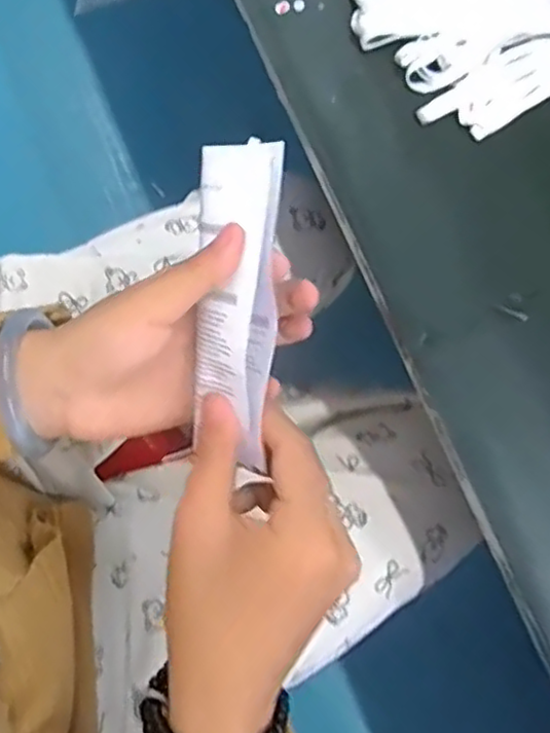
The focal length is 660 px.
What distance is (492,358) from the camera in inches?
14.94

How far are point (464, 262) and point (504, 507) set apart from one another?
12.2cm

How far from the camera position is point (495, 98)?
1.167 ft

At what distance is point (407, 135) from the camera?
361mm

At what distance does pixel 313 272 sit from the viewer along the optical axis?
511 millimetres

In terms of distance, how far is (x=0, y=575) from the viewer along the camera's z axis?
1.323 ft

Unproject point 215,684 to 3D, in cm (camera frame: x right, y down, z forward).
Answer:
(-2.8, 11.1, 28.8)

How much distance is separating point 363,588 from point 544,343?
0.758 ft

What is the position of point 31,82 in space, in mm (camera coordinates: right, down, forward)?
(-509, -593, 1213)

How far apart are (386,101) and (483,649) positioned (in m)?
1.13

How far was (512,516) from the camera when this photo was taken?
0.38 metres

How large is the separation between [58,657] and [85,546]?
0.07m

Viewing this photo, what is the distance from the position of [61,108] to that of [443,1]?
1.11m

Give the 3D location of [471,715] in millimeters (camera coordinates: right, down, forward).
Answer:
(280, 504, 1296)

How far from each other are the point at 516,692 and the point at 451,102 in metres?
1.12

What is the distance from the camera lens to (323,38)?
347 mm

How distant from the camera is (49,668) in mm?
406

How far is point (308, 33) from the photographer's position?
346 mm
